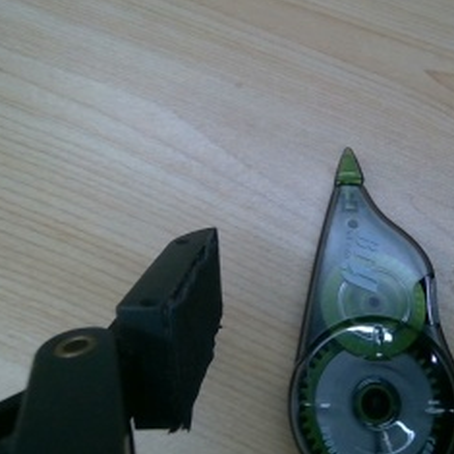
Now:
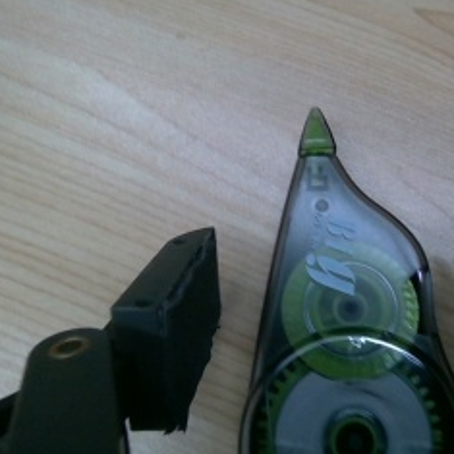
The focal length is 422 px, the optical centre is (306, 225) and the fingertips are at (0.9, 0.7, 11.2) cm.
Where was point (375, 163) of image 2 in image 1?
[392, 192]
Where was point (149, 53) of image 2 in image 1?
[214, 98]
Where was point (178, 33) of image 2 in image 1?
[237, 83]
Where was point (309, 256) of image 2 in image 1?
[343, 262]
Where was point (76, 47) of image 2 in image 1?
[156, 90]
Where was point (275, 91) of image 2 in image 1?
[314, 132]
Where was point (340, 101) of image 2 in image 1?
[366, 142]
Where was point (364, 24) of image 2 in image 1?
[385, 81]
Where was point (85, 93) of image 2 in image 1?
[162, 128]
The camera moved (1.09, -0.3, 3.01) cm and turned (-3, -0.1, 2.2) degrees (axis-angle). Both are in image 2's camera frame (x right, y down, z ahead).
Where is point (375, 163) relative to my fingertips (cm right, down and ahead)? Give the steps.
Same point in image 1: (392, 192)
Lens distortion: small
Corrected for the turn = (392, 192) rotated by (3, 0.1, -2.2) degrees = (391, 166)
Shift in x = 391 - 375 = 16 px
Pixels from centre = 391 - 306 = 85 px
Depth = (focal length · move right - pixels from centre · move ahead) / shift = (422 · 1.09 - 85 · 3.01) / 16 = (459.98 - 255.85) / 16 = 204.13 / 16 = 12.8 cm
Right of the camera = (x - centre x) · depth / focal length = (375 - 306) · 12.8 / 422 = 2.1 cm
Down from the camera = (y - centre y) · depth / focal length = (163 - 225) · 12.8 / 422 = -1.9 cm
Offset = (right, down, depth) - fingertips = (2.1, -1.9, 12.8) - (0.9, 0.7, 11.2) = (1.2, -2.6, 1.6) cm
Between the fingers? no
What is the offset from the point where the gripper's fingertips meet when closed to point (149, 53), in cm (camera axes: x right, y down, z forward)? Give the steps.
Same point in image 1: (214, 98)
Lens distortion: small
Corrected for the turn = (214, 98) rotated by (3, 0.1, -2.2) degrees = (208, 77)
Shift in x = 208 - 149 = 59 px
Pixels from centre = 208 - 306 = -98 px
Depth = (focal length · move right - pixels from centre · move ahead) / shift = (422 · 1.09 - (-98) · 3.01) / 59 = (459.98 - (-294.98)) / 59 = 754.96 / 59 = 12.8 cm
Right of the camera = (x - centre x) · depth / focal length = (149 - 306) · 12.8 / 422 = -4.8 cm
Down from the camera = (y - centre y) · depth / focal length = (53 - 225) · 12.8 / 422 = -5.2 cm
Offset = (right, down, depth) - fingertips = (-4.8, -5.2, 12.8) - (0.9, 0.7, 11.2) = (-5.7, -5.9, 1.6) cm
Between the fingers? no
